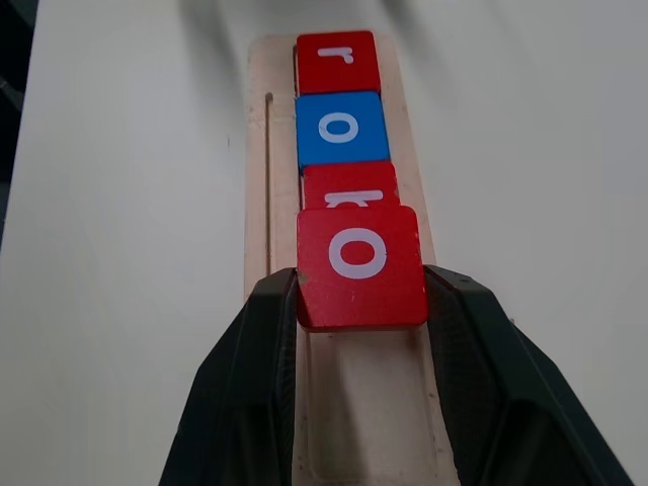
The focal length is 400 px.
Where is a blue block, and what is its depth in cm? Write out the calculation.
Location: (340, 126)
Opposite edges: (297, 133), (384, 123)
Size in the image = √((384 − 297)² + (133 − 123)²) = 88 px
Physical size ≈ 2.8 cm
Depth = focal length × physical size ÷ size in the image = 400 × 2.8 ÷ 88 = 12.7 cm
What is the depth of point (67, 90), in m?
0.15
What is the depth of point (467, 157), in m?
0.14
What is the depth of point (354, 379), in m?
0.10
